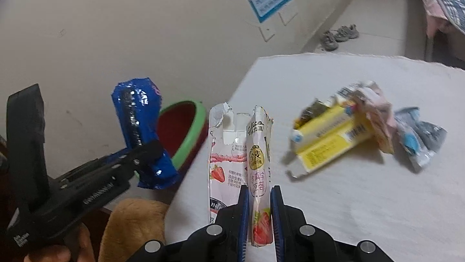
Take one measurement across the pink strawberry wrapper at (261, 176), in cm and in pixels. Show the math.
True size: about 1.4 cm
Edge pixels: (247, 176), (270, 176)
Size in pixels = 270 - 247 = 23 px
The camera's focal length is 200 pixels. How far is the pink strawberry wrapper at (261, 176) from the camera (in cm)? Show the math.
Depth = focal length * true size / size in pixels = 200 * 1.4 / 23 = 12.2 cm
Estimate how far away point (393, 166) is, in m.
0.226
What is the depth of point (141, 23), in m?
0.454
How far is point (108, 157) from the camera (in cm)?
16.3
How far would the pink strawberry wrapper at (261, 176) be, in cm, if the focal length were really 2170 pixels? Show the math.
Depth = focal length * true size / size in pixels = 2170 * 1.4 / 23 = 132.1 cm
